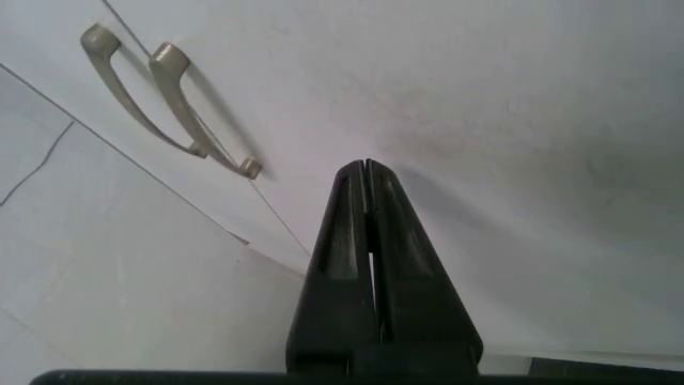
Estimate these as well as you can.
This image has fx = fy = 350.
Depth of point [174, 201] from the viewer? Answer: Around 36.3 inches.
